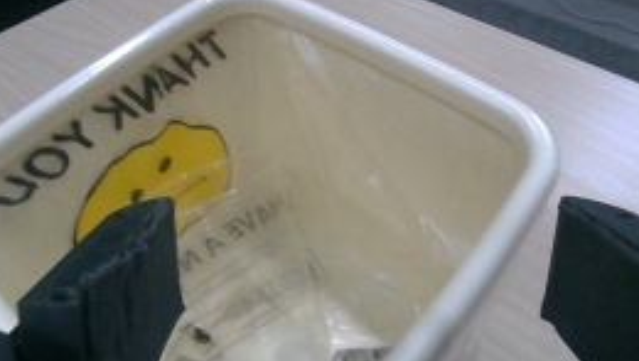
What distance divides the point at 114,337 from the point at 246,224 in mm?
229

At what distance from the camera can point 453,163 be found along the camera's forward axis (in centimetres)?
20.7

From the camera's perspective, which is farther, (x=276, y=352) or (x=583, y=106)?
(x=583, y=106)

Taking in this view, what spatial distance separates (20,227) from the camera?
0.646ft

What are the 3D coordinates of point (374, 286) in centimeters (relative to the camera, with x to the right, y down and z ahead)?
(3.0, 5.8, 29.4)

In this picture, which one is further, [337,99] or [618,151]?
[618,151]

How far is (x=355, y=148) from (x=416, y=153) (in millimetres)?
35

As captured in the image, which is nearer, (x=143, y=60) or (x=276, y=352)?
(x=143, y=60)

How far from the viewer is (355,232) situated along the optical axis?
28.7cm

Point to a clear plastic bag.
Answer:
(286,300)

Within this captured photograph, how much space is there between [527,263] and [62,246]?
0.796ft

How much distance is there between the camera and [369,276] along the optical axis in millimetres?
296

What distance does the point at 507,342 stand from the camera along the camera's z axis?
275mm

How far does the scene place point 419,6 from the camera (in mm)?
490

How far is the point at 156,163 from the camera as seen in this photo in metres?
0.24

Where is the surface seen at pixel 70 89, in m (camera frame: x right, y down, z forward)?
(-0.091, -0.033, 0.193)

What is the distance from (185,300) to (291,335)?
0.06m

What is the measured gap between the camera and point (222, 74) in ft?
0.81
